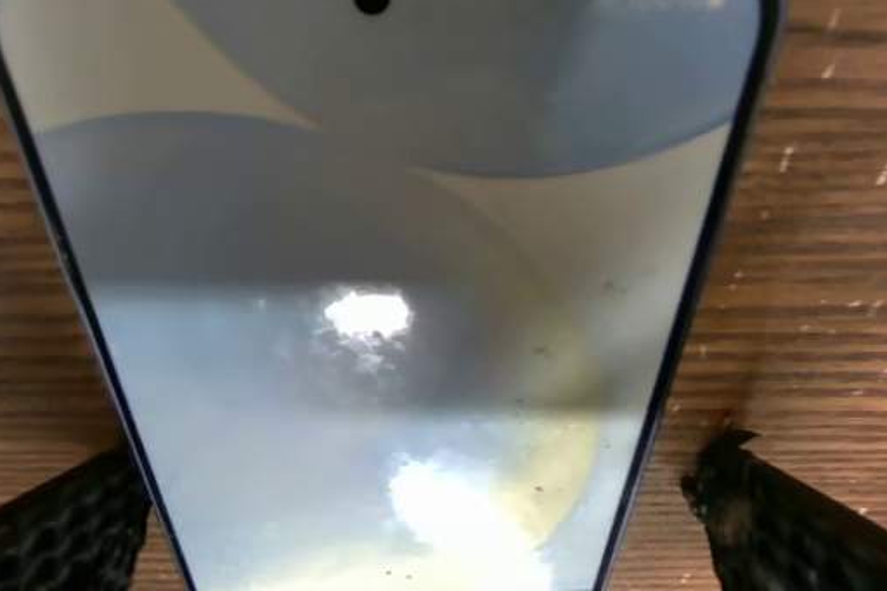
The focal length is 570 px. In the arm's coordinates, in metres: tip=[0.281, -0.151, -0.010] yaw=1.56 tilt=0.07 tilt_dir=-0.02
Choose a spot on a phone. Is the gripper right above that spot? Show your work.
Phone: at (383, 165)
Spot straight below the gripper: (401, 479)
Gap right in the image ≈ -0.003 m
Gap up in the image ≈ 0.057 m
Image right, in the arm's axes = (cos(yaw), sin(yaw)) = (cos(1.56), sin(1.56)) = (0.011, 1.000)
Image up, in the arm's axes = (-sin(yaw), cos(yaw)) = (-1.000, 0.011)
Move = gap right * image right + gap up * image up = -0.003 * (0.011, 1.000) + 0.057 * (-1.000, 0.011) = (-0.057, -0.002) m
Target = tip + move = (0.281, -0.151) + (-0.057, -0.002) = (0.224, -0.153) m
Length of the move = sqrt((-0.057)^2 + (-0.002)^2) = 0.057 m
Lined up (within 0.02 m)? 0.057 >= 0.02, so no
